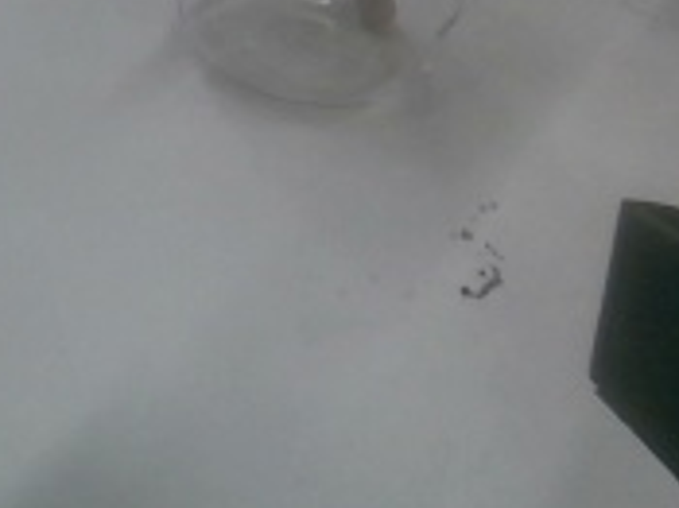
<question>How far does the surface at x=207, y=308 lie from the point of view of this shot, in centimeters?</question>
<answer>17.1 cm.</answer>
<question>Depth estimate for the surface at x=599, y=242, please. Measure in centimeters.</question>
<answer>21.0 cm.</answer>
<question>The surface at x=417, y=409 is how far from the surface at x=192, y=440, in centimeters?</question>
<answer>4.4 cm.</answer>
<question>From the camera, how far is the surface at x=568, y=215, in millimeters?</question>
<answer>213 mm.</answer>
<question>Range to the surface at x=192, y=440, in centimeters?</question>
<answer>15.2 cm.</answer>
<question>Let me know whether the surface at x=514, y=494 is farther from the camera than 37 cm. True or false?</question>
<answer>False.</answer>
